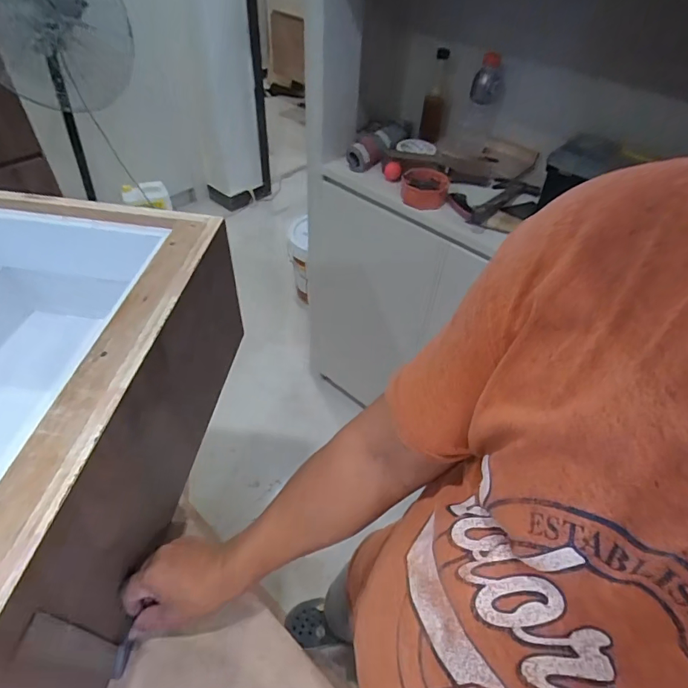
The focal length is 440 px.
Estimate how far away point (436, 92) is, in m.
1.091
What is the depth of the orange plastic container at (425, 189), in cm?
97.8
